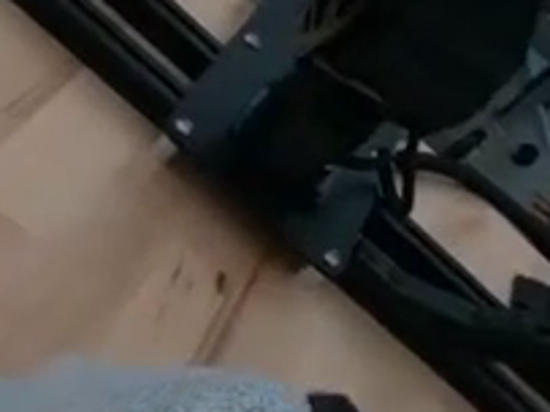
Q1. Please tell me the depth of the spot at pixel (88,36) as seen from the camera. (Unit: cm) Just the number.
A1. 48.1

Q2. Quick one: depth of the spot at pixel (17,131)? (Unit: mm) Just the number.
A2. 430

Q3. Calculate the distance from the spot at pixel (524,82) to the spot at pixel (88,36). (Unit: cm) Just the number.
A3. 235.6

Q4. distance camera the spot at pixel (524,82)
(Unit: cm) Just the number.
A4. 267.2

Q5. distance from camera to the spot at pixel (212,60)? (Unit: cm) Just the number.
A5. 52.6

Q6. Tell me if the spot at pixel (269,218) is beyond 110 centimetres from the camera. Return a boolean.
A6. false

